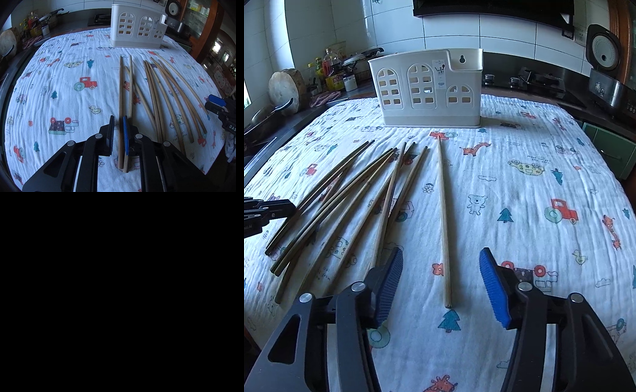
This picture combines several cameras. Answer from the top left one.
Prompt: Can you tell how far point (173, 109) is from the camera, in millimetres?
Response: ~151 millimetres

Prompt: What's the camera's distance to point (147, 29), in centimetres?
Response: ~21.9 centimetres

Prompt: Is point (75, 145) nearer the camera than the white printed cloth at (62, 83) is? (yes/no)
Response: yes

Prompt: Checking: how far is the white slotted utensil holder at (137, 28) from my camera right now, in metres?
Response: ~0.212 metres

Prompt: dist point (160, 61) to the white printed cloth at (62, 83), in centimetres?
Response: ~26.2 centimetres

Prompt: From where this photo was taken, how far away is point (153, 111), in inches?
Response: ~5.8 inches

